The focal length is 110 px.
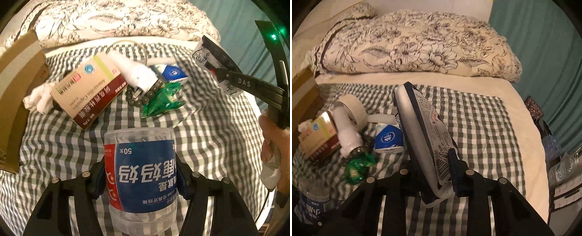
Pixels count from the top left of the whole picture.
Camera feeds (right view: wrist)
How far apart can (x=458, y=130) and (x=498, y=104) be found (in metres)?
0.151

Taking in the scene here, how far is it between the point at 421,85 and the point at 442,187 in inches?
10.27

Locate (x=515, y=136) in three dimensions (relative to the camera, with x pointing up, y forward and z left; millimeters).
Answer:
(-34, 211, -183)

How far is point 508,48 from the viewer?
14.93 inches

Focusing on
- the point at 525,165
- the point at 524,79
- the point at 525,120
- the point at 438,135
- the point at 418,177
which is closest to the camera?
the point at 418,177

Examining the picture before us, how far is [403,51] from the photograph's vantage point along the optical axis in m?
0.310

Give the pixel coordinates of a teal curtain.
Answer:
(545, 54)

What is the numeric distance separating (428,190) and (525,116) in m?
0.358

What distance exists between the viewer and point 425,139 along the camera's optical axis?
0.091m

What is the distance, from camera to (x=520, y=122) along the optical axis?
252mm

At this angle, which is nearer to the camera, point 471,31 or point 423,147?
point 423,147

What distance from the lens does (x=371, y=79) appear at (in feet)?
1.073

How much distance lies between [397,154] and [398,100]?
0.114 metres

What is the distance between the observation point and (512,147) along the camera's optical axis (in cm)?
18.9

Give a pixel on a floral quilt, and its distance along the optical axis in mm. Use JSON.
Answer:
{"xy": [419, 45], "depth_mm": 313}

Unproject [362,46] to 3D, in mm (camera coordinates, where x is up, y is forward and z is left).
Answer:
(282, 278, 278)

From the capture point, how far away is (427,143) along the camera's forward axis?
9.1 cm

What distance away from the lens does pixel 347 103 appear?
145 mm

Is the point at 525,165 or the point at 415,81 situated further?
the point at 415,81

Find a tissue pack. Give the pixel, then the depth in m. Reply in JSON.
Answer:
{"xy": [426, 138], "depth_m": 0.092}
